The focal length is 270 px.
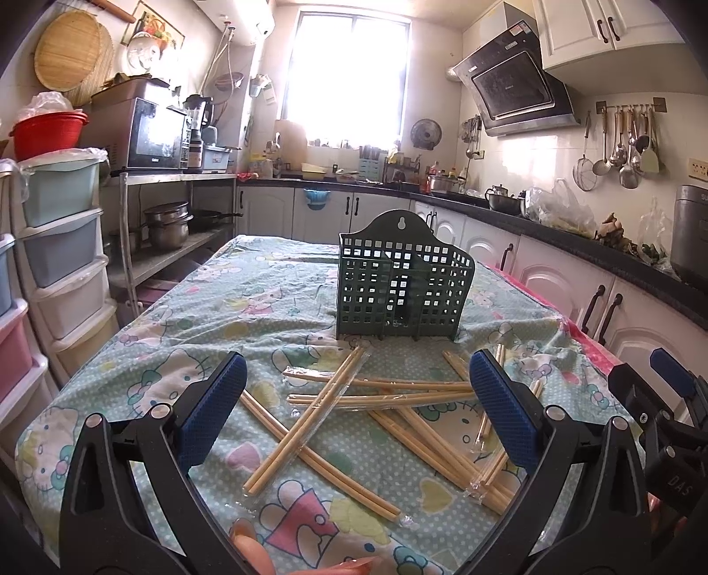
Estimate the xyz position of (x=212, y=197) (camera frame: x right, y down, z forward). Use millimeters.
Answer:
(-1017, -611, 1714)

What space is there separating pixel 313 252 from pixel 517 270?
0.633 m

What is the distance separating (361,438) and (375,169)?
7.778 feet

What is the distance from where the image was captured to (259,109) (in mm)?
1976

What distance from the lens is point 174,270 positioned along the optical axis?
4.104 ft

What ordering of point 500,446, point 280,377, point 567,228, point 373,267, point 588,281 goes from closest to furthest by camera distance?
1. point 500,446
2. point 280,377
3. point 373,267
4. point 588,281
5. point 567,228

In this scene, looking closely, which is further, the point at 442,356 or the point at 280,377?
the point at 442,356

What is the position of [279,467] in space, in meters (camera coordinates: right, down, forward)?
(-0.052, 0.131, 0.156)

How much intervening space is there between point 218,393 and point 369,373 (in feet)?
0.735

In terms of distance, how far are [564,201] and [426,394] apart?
0.782 metres

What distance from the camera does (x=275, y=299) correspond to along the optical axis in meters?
0.427

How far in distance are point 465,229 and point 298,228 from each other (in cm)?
116.9

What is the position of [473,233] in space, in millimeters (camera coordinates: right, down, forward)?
(503, -204, 1059)

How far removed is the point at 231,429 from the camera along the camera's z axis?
0.185 m

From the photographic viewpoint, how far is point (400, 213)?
377 mm

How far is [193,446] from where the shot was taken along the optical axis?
0.192 feet

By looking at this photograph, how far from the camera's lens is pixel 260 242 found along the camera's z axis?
70.5cm

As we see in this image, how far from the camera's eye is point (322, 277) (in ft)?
1.791

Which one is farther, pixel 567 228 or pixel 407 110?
pixel 407 110

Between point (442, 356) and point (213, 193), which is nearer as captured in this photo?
point (442, 356)

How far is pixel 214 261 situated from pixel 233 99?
1.906 m

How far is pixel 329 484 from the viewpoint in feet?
0.503

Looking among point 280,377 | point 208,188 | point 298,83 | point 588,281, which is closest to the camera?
point 280,377
